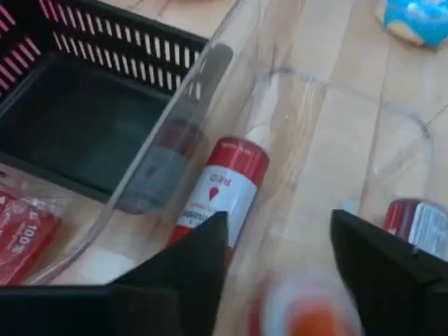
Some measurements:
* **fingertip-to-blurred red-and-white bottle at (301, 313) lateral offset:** right by 0.6 inches
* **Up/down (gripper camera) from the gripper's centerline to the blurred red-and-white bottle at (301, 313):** down
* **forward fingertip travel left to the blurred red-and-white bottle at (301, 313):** 1.7 inches
